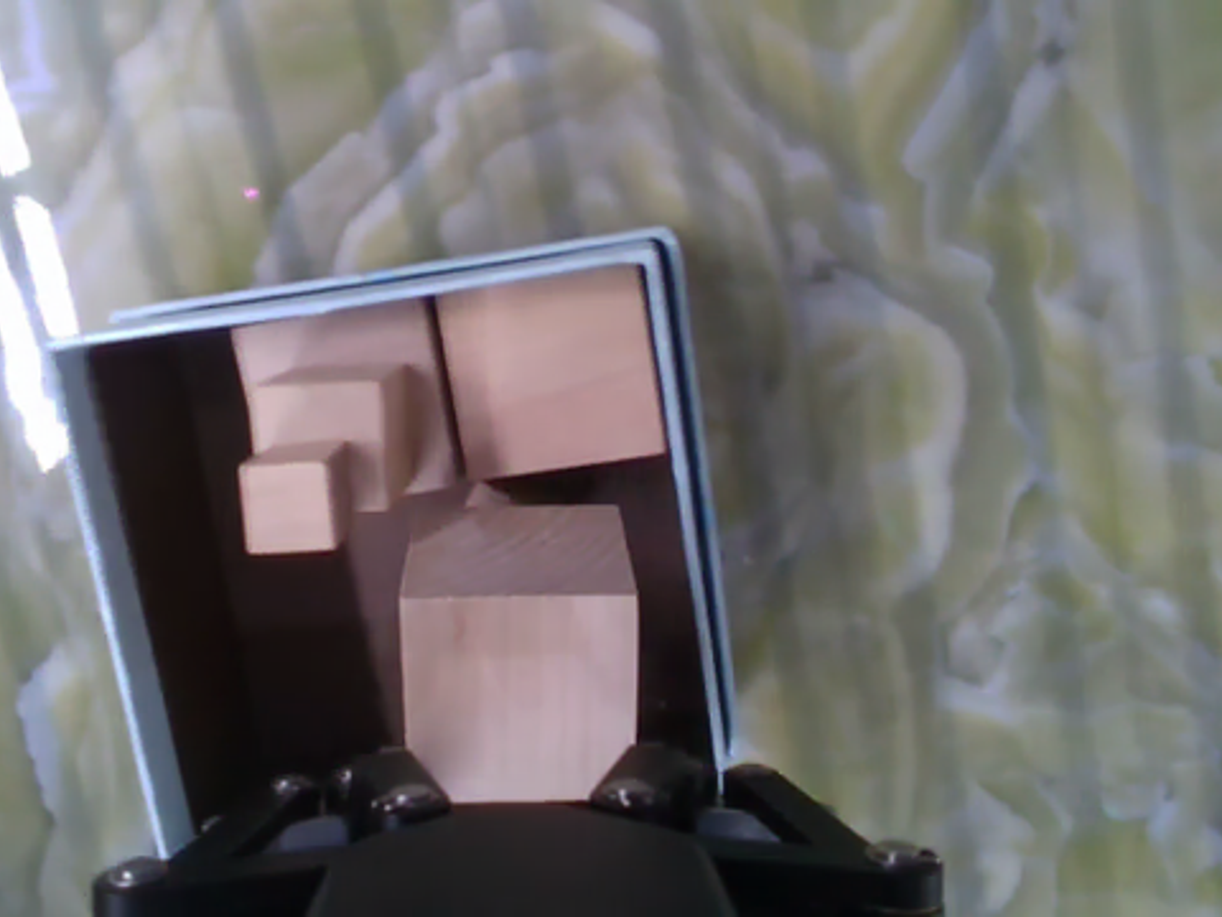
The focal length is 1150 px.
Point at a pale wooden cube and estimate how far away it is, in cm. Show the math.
Location: (548, 342)
Edges: (451, 389), (653, 358)
Size in pixels = sqrt((653 - 451)^2 + (389 - 358)^2) = 204 px
Physical size ≈ 5.0 cm
Depth = focal length * physical size / size in pixels = 1150 * 5.0 / 204 = 28.2 cm
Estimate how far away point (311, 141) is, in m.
0.33
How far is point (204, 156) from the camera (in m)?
0.33
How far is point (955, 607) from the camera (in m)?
0.35
